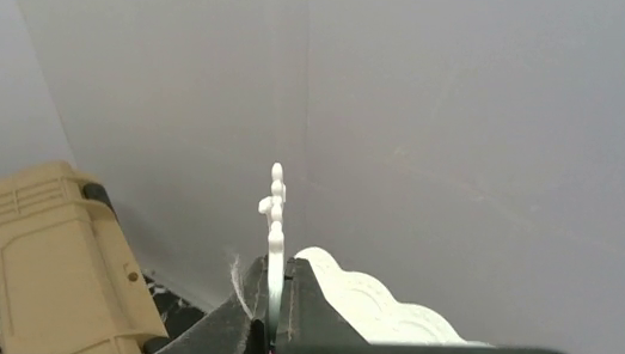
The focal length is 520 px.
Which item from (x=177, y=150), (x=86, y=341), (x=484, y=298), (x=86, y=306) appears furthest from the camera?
(x=177, y=150)

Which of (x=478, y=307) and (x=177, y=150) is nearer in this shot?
(x=478, y=307)

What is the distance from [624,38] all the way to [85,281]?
423mm

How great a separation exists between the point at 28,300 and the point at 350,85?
31.5 cm

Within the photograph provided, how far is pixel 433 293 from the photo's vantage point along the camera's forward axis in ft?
1.533

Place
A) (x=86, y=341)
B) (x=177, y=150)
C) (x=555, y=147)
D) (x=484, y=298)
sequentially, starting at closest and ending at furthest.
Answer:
1. (x=555, y=147)
2. (x=86, y=341)
3. (x=484, y=298)
4. (x=177, y=150)

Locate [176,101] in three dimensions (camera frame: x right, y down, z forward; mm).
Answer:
(-148, -82, 567)

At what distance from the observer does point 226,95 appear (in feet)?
1.699

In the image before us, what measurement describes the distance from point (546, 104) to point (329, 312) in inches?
11.56

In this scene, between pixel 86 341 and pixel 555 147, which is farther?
pixel 86 341

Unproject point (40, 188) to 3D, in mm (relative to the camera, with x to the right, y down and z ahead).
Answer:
(-290, 12, 545)

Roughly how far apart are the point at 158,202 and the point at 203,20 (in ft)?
0.955

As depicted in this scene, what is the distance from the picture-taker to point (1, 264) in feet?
1.468

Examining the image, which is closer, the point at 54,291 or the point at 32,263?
the point at 54,291

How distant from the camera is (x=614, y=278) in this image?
0.357 meters

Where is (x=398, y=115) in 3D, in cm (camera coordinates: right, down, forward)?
(6.7, -4.8, 41.2)

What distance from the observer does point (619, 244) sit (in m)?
0.346

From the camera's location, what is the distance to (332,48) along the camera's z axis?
1.387 ft

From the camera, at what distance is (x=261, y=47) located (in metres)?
0.466

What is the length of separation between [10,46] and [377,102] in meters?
0.485

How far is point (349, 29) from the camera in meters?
0.406

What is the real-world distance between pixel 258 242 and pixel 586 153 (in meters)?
0.367

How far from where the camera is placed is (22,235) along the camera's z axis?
0.480 meters
